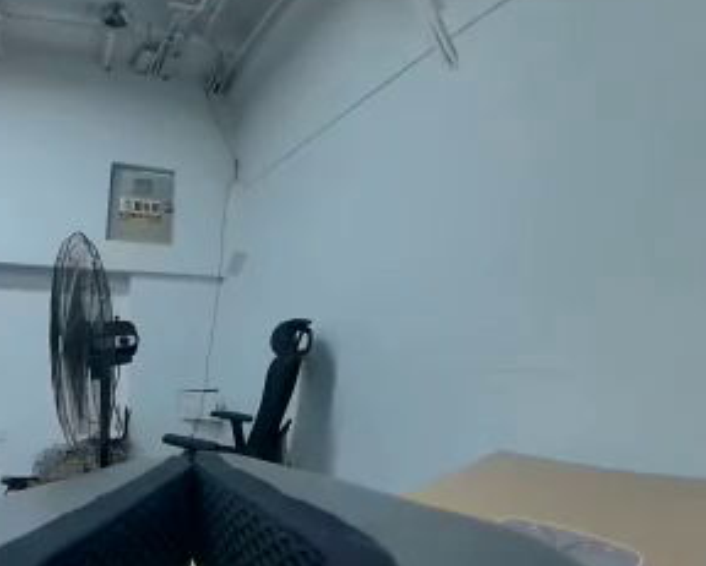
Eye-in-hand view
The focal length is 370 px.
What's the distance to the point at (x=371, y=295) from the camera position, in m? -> 1.61 m
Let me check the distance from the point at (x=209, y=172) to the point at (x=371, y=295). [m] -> 1.62 m
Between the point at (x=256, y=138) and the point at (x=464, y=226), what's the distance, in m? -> 1.68 m
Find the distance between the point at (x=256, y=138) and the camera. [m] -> 2.39 m
